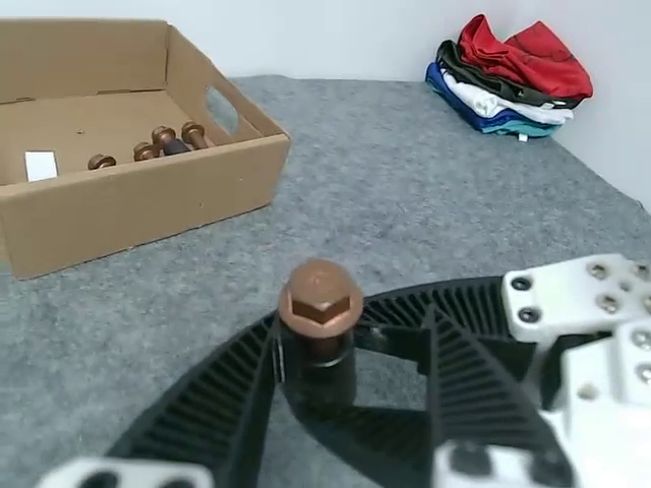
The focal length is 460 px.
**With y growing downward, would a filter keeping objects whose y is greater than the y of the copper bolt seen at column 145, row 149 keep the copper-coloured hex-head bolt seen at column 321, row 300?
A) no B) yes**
B)

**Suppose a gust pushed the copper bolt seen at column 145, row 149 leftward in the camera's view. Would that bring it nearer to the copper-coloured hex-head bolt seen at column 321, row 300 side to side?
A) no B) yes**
A)

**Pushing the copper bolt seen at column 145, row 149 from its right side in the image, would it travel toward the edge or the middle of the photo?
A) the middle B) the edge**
B)

